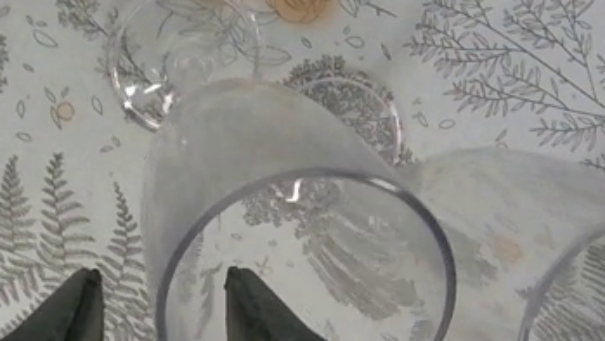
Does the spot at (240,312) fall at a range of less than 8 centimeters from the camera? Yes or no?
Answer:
No
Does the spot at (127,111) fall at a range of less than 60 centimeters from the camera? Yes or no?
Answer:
Yes
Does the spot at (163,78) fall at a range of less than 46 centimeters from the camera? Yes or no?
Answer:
Yes
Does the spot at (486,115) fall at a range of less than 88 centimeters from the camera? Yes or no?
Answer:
Yes
